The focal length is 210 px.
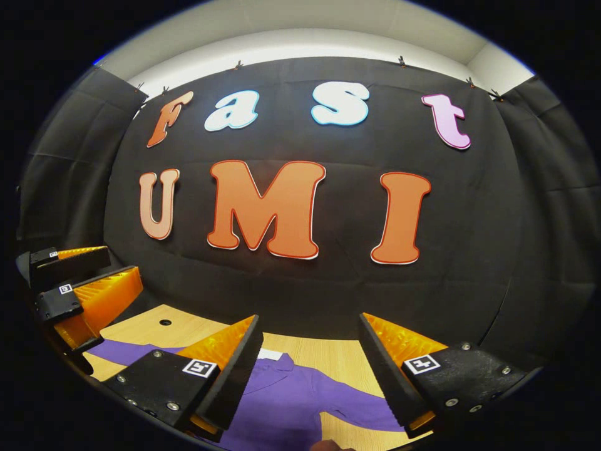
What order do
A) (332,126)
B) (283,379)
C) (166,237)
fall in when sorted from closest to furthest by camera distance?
1. (283,379)
2. (332,126)
3. (166,237)

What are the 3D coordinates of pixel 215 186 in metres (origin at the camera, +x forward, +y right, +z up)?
(0.581, -0.269, 0.141)

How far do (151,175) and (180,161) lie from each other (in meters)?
0.173

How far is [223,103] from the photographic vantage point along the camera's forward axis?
0.588 meters

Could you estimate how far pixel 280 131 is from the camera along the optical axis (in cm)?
54.0

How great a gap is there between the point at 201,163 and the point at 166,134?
0.315 metres

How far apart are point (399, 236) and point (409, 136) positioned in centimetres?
34.2

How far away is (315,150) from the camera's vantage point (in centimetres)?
52.5

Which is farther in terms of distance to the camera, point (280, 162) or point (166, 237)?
point (166, 237)

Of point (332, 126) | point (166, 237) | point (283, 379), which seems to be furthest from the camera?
point (166, 237)

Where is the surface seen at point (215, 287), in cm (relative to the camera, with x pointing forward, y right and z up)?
(64.7, -31.0, -25.2)

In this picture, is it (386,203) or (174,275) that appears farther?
(174,275)

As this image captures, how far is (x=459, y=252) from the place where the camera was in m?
0.504

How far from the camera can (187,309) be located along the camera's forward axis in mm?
692

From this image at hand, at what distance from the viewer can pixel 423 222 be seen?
51.0 centimetres

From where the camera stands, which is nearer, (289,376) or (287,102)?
(289,376)

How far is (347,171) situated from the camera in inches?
20.38

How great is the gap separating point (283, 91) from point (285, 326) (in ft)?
3.109

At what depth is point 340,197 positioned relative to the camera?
530 millimetres

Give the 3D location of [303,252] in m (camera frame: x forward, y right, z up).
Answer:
(0.568, 0.008, -0.086)

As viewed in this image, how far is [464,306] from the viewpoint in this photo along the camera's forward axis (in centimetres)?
52.2

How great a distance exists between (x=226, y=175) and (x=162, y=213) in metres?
0.329

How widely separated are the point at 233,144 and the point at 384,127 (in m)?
0.468
